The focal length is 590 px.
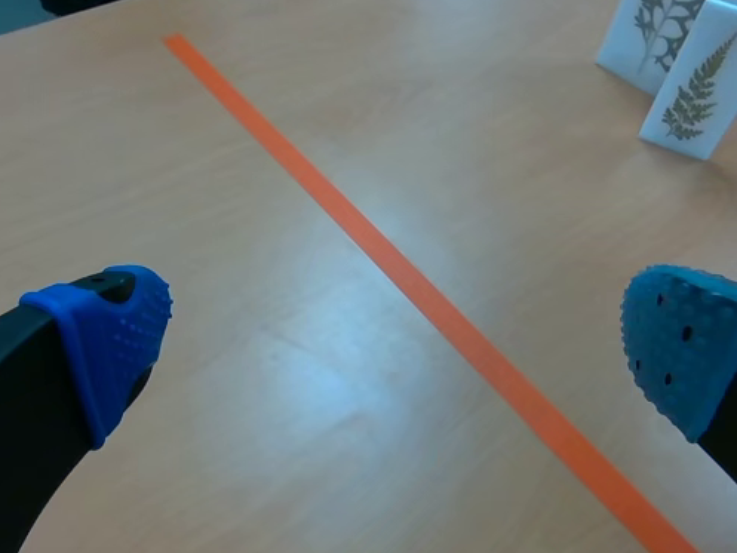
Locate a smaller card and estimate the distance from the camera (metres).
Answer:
(716, 76), 0.423 metres

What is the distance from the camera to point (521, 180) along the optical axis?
0.439 m

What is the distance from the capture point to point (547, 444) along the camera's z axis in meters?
0.312

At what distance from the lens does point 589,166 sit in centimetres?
45.3

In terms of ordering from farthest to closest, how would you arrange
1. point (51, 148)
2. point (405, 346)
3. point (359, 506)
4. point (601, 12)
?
1. point (601, 12)
2. point (51, 148)
3. point (405, 346)
4. point (359, 506)

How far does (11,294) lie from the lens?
354 mm

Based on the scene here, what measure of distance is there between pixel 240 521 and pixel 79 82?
1.303 ft

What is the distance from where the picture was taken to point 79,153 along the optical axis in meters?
0.433

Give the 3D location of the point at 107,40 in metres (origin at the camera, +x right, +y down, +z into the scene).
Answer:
(-0.243, -0.220, 0.528)

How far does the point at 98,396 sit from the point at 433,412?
0.246 meters

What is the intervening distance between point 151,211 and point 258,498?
0.704ft

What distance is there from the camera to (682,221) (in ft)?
1.386

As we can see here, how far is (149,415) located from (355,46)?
385 millimetres

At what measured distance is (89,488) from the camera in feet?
0.939

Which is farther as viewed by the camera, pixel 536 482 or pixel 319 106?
pixel 319 106

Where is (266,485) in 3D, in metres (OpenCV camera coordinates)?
(-0.051, 0.105, 0.292)

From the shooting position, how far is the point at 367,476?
0.297 m

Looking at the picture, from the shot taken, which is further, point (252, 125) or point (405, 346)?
point (252, 125)
